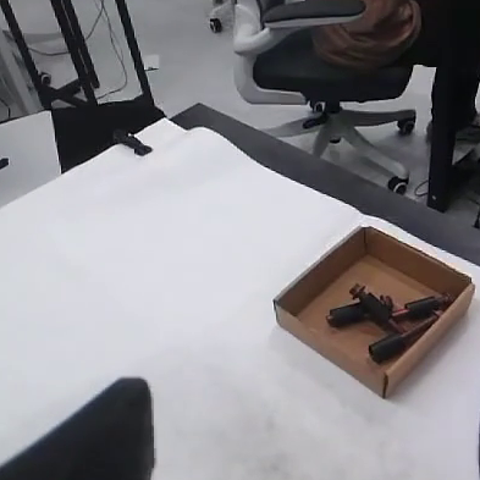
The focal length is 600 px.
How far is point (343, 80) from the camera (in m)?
1.672
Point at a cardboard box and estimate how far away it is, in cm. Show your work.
Position in the image: (370, 258)
Endpoints: (317, 261), (435, 344)
Size in pixels = √((435 − 317)² + (344 − 261)²) = 144 px
Real size ≈ 15.7 cm
Depth = focal length × real size / size in pixels = 600 × 15.7 / 144 = 65.4 cm
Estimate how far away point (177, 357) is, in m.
0.629
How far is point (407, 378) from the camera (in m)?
0.592
